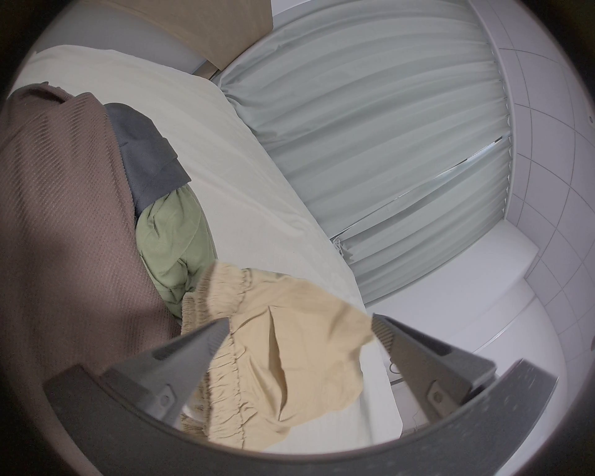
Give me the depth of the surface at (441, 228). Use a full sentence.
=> The distance between the lens and the surface at (441, 228) is 1364 mm.
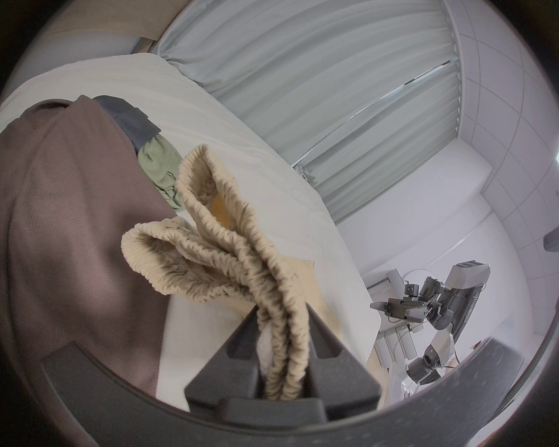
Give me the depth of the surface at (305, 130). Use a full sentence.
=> The distance between the lens and the surface at (305, 130) is 1133 mm.
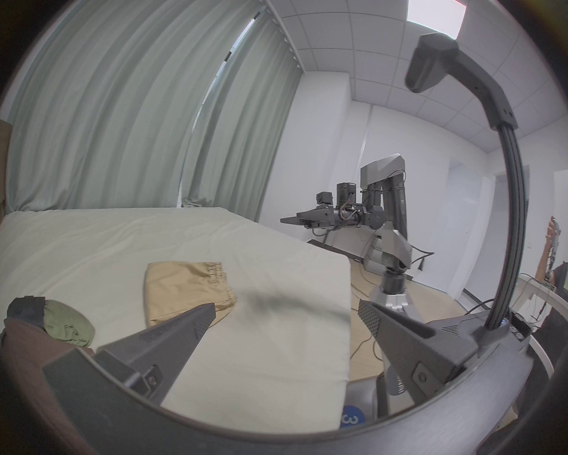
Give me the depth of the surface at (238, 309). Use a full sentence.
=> The distance between the lens and the surface at (238, 309) is 399 mm.
